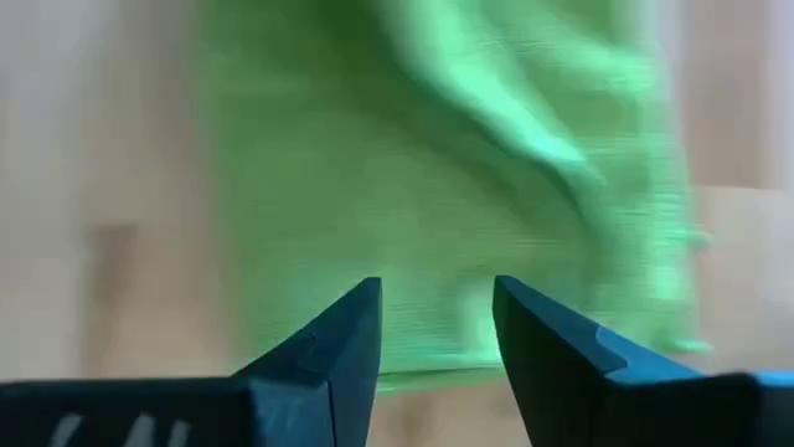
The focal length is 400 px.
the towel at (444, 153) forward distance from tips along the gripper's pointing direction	0.058 metres
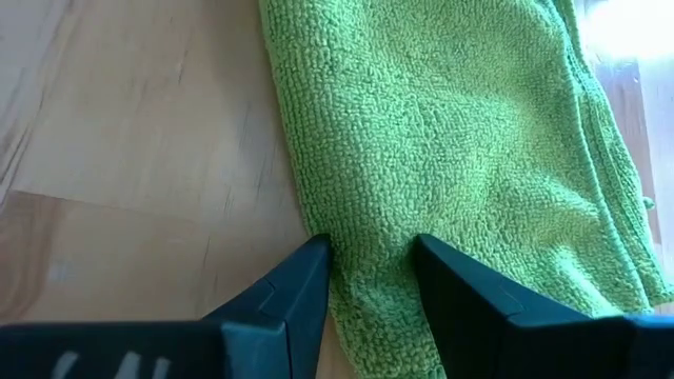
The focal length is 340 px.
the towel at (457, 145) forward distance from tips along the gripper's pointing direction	0.030 metres
